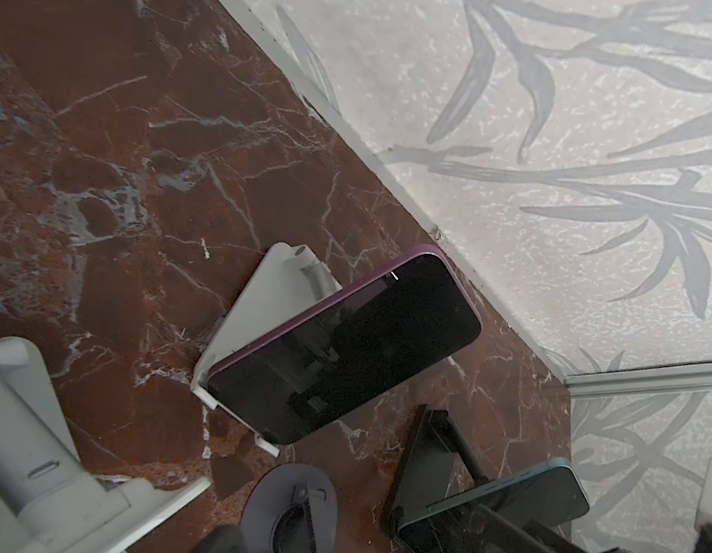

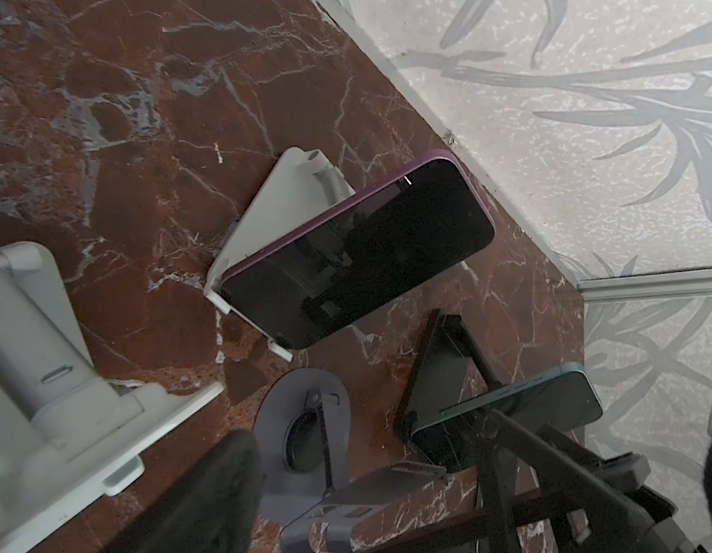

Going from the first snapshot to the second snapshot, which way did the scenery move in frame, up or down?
up
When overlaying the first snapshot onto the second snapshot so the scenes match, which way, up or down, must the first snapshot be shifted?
up
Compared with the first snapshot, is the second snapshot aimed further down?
yes
